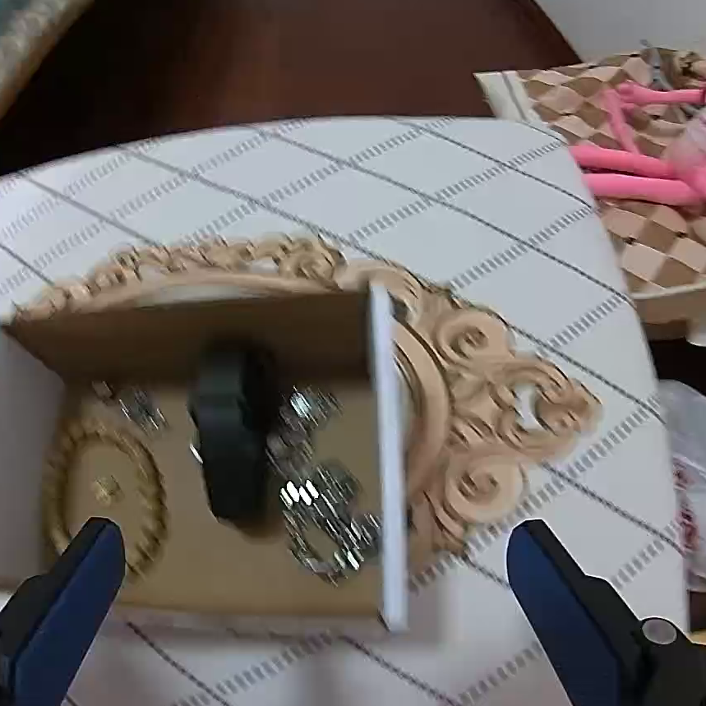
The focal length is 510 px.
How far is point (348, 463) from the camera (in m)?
0.231
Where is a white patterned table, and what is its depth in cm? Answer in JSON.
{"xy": [319, 673], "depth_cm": 19.7}
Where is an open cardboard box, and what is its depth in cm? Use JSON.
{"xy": [11, 418], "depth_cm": 21.3}
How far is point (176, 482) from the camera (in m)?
0.237
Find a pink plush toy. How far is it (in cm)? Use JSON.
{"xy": [680, 139], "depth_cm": 50.2}
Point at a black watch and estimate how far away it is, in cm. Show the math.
Position in the image: (233, 451)
Endpoints: (222, 522), (241, 341)
Span in pixels = sqrt((241 - 222)^2 + (522 - 341)^2) = 182 px
Physical span: about 7.7 cm
Distance from the camera = focal length * physical span / span in pixels = 510 * 7.7 / 182 = 21.6 cm
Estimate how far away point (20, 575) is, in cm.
20.7
